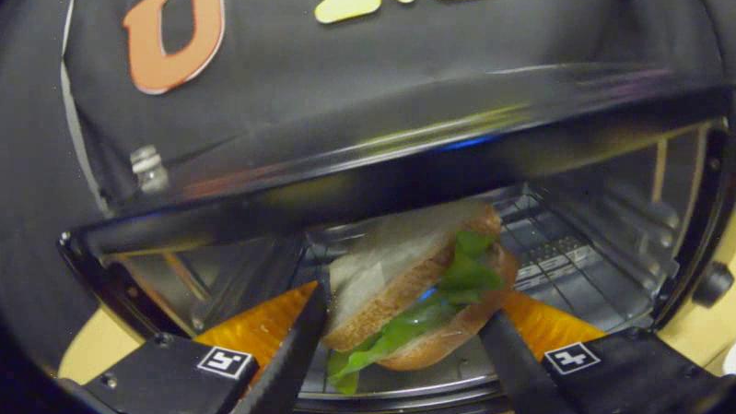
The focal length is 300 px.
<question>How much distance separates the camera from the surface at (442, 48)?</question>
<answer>Approximately 43.1 cm</answer>
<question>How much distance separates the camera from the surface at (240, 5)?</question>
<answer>Approximately 39.8 cm</answer>
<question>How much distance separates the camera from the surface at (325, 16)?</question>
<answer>Approximately 41.0 cm</answer>
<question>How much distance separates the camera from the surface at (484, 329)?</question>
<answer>Approximately 11.7 cm</answer>
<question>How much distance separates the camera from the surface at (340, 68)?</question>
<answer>Approximately 44.9 cm</answer>
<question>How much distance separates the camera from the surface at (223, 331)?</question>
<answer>Approximately 9.6 cm</answer>
